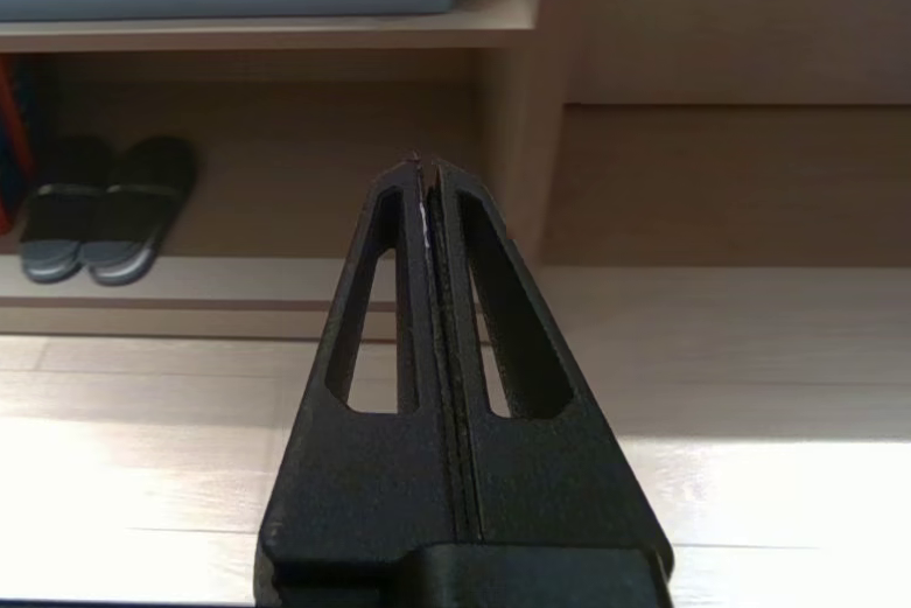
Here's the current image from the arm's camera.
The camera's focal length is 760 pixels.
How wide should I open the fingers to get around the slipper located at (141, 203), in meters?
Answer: Around 0.101 m, I'd say.
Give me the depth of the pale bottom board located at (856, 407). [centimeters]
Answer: Depth: 85.3 cm.
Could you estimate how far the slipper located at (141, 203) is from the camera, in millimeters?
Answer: I'd say 1002 mm.
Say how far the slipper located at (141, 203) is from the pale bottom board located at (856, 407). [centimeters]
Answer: approx 89.6 cm
